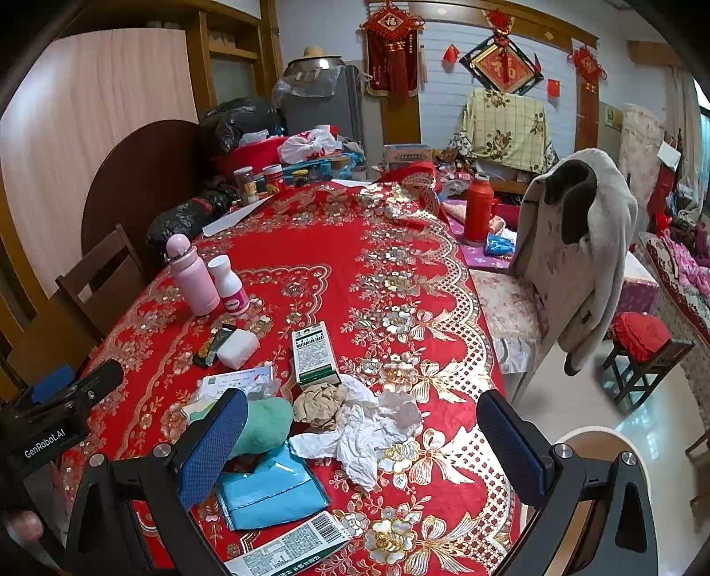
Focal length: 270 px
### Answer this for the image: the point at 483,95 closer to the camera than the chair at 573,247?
no

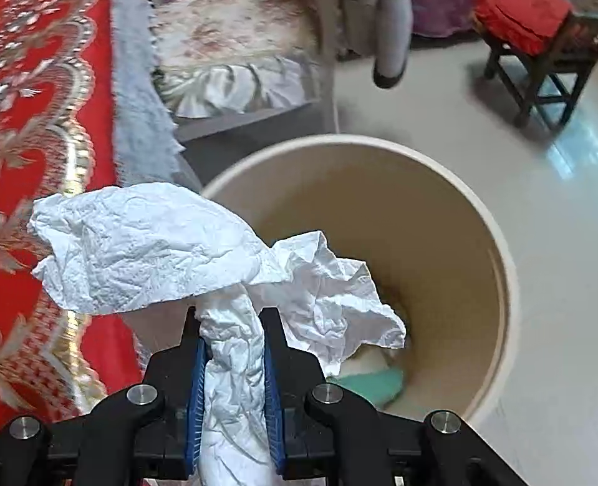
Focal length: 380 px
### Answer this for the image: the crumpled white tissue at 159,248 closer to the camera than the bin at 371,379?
yes

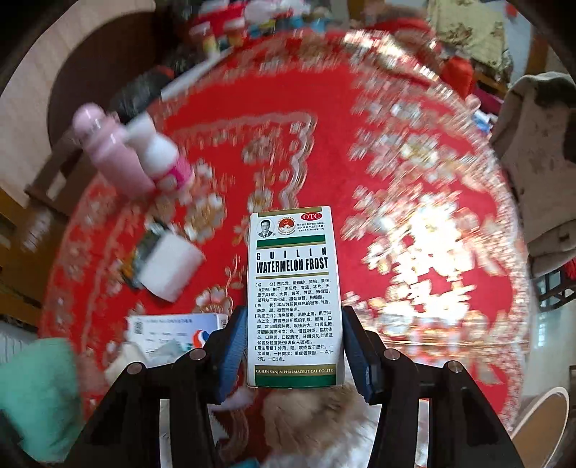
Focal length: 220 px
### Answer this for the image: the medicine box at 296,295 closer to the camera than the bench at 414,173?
yes

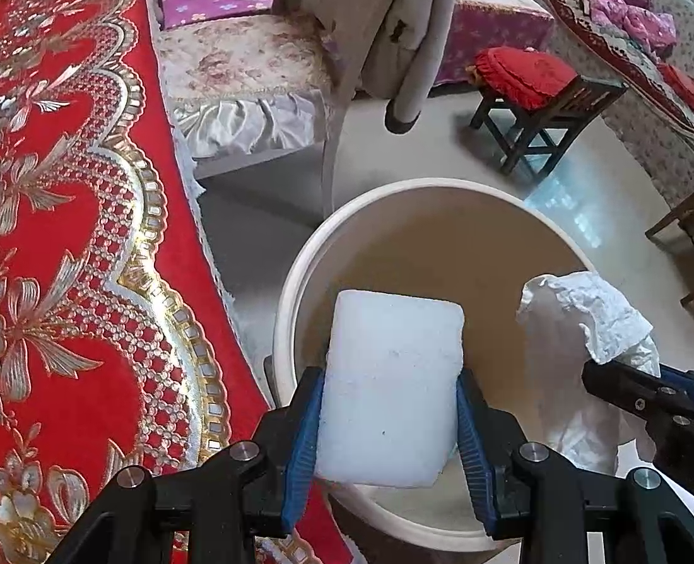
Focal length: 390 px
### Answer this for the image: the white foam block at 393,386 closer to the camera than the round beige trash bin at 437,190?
yes

